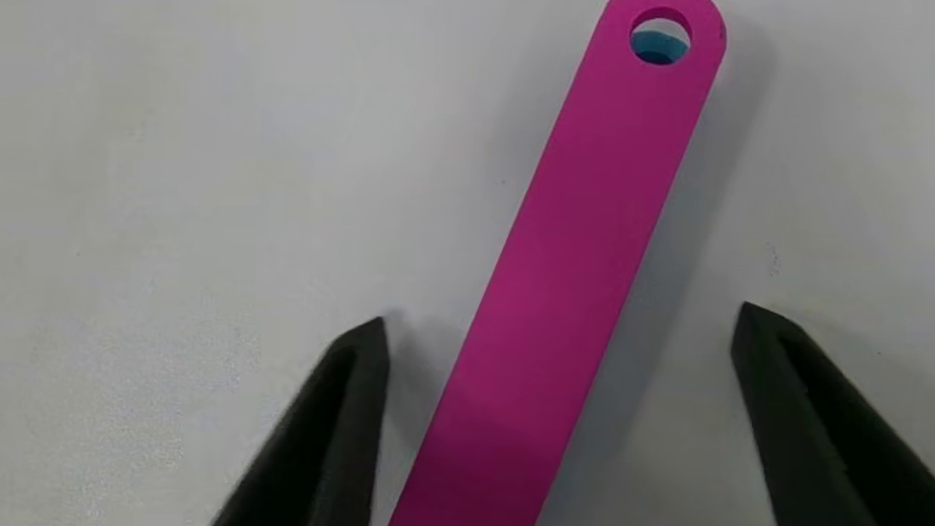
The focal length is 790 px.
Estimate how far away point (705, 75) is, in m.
0.12
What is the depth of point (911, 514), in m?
0.10
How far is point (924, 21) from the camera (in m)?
0.13
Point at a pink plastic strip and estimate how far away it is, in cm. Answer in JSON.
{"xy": [485, 468], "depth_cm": 11.8}
